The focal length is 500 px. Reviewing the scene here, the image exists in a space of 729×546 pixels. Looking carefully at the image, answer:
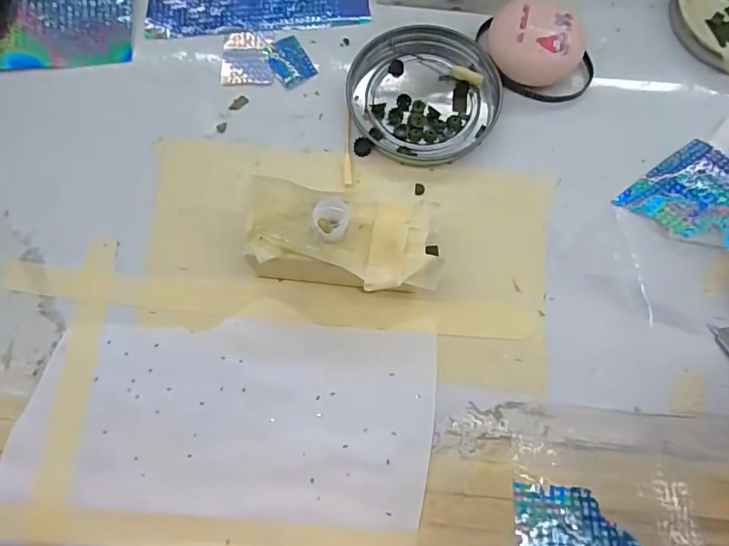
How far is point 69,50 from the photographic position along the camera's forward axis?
27.8 centimetres

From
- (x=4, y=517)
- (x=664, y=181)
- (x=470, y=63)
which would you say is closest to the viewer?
(x=4, y=517)

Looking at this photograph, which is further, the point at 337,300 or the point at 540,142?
the point at 540,142

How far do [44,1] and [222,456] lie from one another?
0.879 feet

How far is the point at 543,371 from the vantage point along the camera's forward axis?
0.23 metres

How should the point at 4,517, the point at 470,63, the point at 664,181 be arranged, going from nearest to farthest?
the point at 4,517 → the point at 664,181 → the point at 470,63

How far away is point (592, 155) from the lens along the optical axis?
260 mm

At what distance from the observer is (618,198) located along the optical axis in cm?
25.2

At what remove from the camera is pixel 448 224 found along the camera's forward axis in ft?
0.81

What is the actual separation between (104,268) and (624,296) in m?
0.25

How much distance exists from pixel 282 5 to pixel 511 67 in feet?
0.44

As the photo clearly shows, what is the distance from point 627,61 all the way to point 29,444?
35.7cm

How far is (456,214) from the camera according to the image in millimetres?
250

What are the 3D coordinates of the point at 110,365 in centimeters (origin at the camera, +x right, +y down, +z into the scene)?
(-11.8, 4.4, 23.0)

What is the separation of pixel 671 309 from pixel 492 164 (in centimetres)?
11.2

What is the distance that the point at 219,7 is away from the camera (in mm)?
289

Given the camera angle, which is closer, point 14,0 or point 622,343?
point 622,343

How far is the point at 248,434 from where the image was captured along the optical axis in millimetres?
222

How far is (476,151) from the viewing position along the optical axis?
0.857 ft

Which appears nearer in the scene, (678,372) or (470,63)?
(678,372)

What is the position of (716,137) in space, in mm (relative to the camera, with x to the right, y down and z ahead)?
(182, -69, 258)

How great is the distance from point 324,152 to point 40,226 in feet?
0.49

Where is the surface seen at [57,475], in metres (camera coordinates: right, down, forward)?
(-0.133, 0.089, 0.214)
